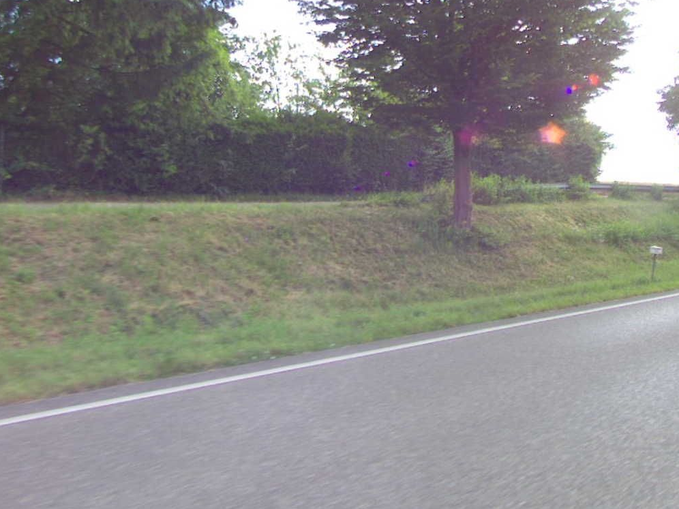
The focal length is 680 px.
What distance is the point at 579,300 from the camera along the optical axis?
11.4 metres

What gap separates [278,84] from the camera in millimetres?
44030

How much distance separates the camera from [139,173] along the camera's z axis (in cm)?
1735

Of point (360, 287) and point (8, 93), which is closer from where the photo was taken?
point (360, 287)

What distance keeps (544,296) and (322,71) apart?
14.1 metres

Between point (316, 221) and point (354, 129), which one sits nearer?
point (316, 221)

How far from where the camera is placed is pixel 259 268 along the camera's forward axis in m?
11.7

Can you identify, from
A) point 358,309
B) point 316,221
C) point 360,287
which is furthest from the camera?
point 316,221

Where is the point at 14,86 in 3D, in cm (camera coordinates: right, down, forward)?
(-911, -453, 1817)

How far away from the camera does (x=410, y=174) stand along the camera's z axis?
25.4 meters

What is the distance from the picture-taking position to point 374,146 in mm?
23935

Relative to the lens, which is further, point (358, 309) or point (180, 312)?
point (358, 309)

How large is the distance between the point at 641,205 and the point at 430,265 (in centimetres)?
1596

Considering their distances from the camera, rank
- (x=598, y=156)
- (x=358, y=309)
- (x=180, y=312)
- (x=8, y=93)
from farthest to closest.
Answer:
(x=598, y=156)
(x=8, y=93)
(x=358, y=309)
(x=180, y=312)

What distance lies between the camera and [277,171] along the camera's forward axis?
68.2 ft

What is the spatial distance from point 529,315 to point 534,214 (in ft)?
36.1

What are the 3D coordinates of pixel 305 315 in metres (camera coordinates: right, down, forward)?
(-0.54, 0.90, 10.49)

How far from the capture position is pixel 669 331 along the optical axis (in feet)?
28.7

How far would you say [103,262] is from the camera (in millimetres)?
10099

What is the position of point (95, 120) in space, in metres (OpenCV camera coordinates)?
(-6.03, -3.16, 16.16)

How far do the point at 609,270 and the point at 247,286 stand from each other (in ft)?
37.9

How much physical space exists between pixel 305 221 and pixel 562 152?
22078 millimetres

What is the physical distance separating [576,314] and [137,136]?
11.6 meters
